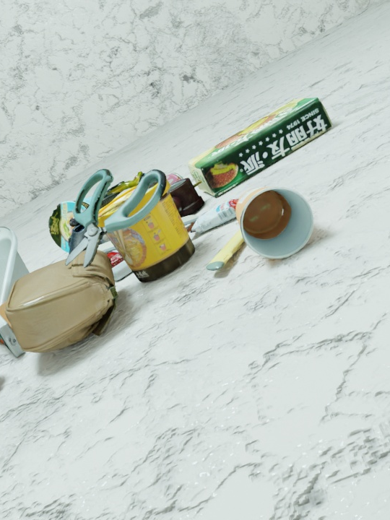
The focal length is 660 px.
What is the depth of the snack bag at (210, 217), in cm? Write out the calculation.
Endpoints: (188, 228), (235, 207)
Physical size: about 7.6 cm
Apparent size = sqrt((235 - 188)^2 + (228 - 207)^2) = 51 px
Depth = focal length * physical size / apparent size = 660 * 7.6 / 51 = 98.4 cm
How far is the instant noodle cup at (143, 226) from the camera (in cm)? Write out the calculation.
Endpoints: (139, 182), (186, 262)
Physical size: about 13.0 cm
Apparent size = sqrt((186 - 139)^2 + (262 - 182)^2) = 93 px
Depth = focal length * physical size / apparent size = 660 * 13.0 / 93 = 92.3 cm
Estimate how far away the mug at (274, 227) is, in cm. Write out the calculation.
Endpoints: (237, 221), (313, 221)
Physical size: about 8.9 cm
Apparent size = 313 - 237 = 76 px
Depth = focal length * physical size / apparent size = 660 * 8.9 / 76 = 77.3 cm
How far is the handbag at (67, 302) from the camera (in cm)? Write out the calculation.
Endpoints: (7, 322), (114, 281)
Physical size: about 15.2 cm
Apparent size = sqrt((114 - 7)^2 + (322 - 281)^2) = 115 px
Depth = focal length * physical size / apparent size = 660 * 15.2 / 115 = 87.2 cm
